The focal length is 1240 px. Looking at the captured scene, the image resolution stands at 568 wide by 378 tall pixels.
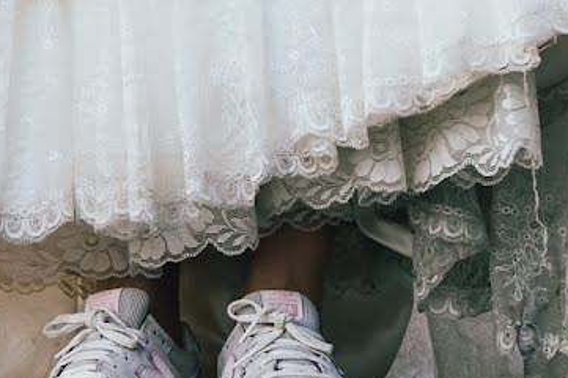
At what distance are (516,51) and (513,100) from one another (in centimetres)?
4

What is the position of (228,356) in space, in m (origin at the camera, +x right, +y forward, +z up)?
(-0.04, 0.96, -0.13)

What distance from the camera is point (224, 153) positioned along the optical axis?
2.95 ft

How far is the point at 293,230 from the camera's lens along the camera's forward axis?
40.1 inches

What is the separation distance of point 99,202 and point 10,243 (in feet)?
0.38

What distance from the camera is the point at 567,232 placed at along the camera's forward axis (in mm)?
956

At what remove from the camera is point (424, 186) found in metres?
0.90

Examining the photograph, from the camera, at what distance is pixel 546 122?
38.5 inches

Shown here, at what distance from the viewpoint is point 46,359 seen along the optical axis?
106 centimetres

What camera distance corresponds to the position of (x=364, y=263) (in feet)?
3.71

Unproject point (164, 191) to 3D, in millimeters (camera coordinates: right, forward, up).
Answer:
(-88, 906, -2)

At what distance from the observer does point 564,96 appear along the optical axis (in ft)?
3.16

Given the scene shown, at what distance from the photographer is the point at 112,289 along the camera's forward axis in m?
1.01

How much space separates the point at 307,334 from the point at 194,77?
208 mm

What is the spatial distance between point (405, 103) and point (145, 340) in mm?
281

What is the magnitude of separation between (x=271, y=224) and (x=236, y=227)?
0.09m

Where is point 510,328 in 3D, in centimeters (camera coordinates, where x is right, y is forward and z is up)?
(18, 97, -11)
